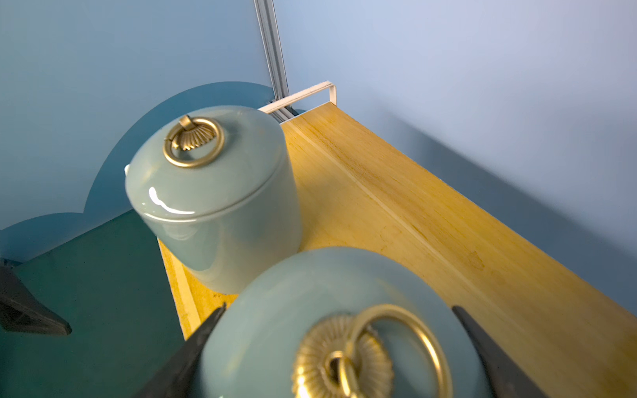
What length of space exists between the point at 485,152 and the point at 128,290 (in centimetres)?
69.0

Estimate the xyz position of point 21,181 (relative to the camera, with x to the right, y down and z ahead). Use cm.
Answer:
(-60.5, -3.5, 55.6)

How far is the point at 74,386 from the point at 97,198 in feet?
1.203

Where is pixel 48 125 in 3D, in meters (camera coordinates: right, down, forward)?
(-0.528, -0.135, 0.524)

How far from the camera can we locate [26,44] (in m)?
0.442

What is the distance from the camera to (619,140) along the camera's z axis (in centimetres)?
23.0

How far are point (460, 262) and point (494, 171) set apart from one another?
0.245 meters

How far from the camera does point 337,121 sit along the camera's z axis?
0.881ft

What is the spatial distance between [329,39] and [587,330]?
1.675 feet

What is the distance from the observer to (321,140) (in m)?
0.252

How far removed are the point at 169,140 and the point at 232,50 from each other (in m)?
0.609

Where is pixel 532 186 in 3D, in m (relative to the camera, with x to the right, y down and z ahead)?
(0.262, -0.015, 0.314)

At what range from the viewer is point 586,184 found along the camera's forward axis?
0.267 meters

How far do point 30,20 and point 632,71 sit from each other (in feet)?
2.592

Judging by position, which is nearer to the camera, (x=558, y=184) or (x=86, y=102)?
(x=558, y=184)

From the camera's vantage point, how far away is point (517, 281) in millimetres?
154

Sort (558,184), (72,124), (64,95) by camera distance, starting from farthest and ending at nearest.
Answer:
(72,124)
(64,95)
(558,184)

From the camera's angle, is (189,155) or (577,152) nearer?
(189,155)

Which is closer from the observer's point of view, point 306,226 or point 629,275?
point 306,226

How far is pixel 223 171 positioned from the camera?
0.373ft

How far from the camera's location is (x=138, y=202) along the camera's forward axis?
4.57 inches

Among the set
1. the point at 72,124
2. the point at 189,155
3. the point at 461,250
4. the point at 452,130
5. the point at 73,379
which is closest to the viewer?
the point at 189,155

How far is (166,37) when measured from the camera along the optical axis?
0.537 metres
